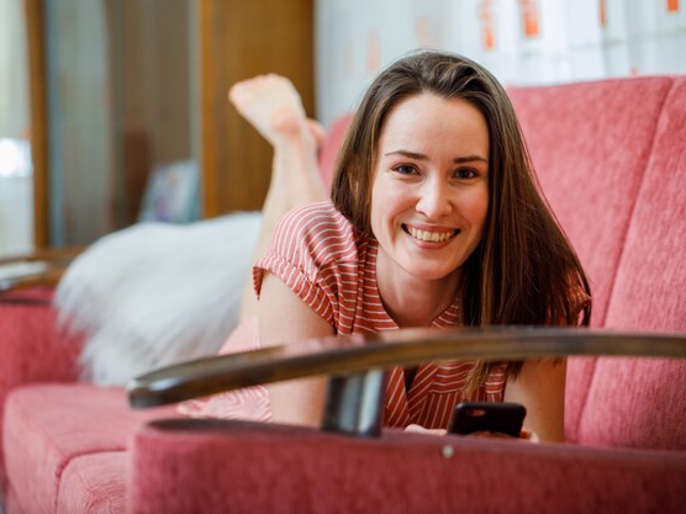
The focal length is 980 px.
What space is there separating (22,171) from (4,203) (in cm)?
15

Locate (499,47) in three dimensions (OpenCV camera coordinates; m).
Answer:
(0.33, -0.45, 2.08)

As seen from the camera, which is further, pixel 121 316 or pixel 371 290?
pixel 121 316

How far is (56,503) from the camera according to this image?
1.28 metres

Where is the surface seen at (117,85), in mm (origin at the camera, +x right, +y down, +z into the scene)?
(-819, -624, 3557)

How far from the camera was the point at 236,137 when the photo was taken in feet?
9.67

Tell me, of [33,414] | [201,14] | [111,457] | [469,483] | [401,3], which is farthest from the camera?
[201,14]

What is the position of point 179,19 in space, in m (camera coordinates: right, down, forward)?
(-0.52, -0.75, 3.08)

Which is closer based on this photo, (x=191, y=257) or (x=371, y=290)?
(x=371, y=290)

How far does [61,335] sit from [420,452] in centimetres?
132

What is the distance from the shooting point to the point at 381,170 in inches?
39.8

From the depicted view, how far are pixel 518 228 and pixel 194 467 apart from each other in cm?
46

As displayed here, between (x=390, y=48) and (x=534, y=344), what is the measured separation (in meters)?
1.80

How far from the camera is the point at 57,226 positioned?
13.0ft

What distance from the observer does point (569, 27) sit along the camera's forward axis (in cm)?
188

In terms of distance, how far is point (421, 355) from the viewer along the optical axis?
0.78m

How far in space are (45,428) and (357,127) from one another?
76 cm

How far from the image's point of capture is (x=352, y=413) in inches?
31.2

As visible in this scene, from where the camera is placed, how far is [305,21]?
119 inches

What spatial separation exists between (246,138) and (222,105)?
123mm

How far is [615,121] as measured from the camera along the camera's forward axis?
1418 millimetres

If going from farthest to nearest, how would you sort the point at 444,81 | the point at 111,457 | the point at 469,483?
1. the point at 111,457
2. the point at 444,81
3. the point at 469,483

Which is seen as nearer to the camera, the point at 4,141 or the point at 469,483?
the point at 469,483
